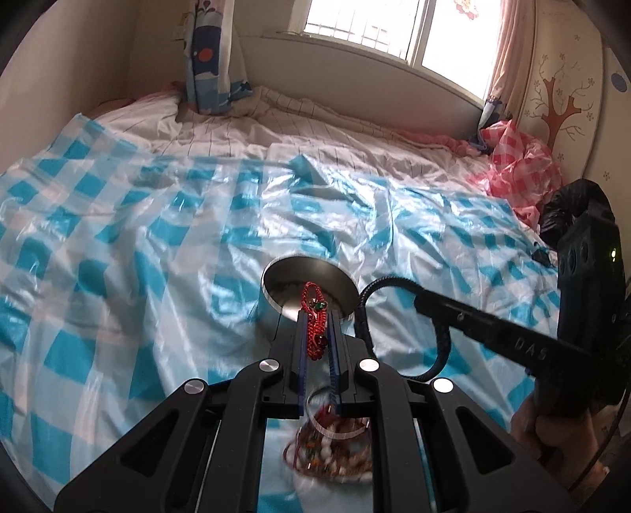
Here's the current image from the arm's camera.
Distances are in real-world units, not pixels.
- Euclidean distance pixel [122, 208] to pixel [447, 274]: 54.6 cm
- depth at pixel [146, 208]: 31.8 cm
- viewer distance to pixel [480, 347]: 23.1 cm
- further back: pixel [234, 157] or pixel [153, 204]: pixel [234, 157]
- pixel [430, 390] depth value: 6.4 cm
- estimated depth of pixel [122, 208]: 32.6 cm
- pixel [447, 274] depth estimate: 32.1 cm
